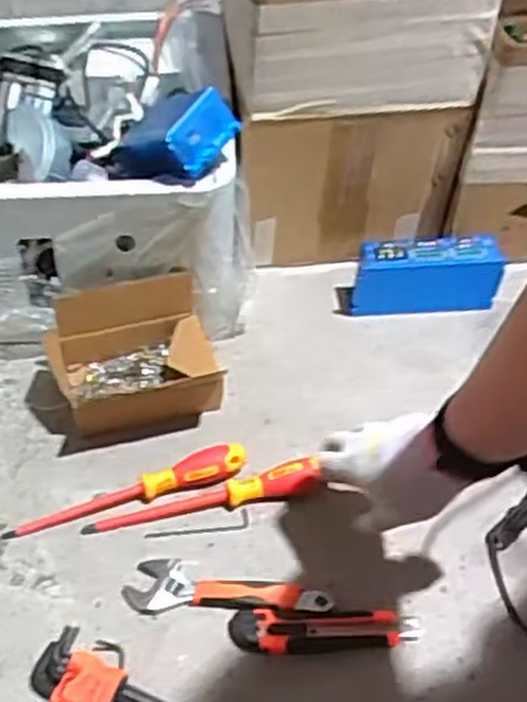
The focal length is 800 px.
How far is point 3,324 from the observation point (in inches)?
35.32

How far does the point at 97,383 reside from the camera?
882 mm

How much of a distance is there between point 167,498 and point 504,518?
0.318 m

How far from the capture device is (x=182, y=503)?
78.1 cm

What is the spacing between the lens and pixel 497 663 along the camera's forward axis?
0.682 metres

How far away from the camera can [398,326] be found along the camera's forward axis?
99.3cm

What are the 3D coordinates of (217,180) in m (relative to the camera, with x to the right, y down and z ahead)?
(-0.051, -0.163, 0.840)

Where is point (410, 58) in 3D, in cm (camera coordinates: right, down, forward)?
(13.8, -28.1, 89.9)

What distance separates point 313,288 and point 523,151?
0.852ft

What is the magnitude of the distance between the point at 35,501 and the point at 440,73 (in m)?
0.601

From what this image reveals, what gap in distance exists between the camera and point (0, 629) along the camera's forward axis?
2.213 ft

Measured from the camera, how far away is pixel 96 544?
74.7 centimetres

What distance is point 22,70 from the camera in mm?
964

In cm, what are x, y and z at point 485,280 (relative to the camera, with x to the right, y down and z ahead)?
(24.1, -6.9, 98.2)

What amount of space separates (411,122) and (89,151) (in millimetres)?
349

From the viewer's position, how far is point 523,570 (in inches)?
30.03

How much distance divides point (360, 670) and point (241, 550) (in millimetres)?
157

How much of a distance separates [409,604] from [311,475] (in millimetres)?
151
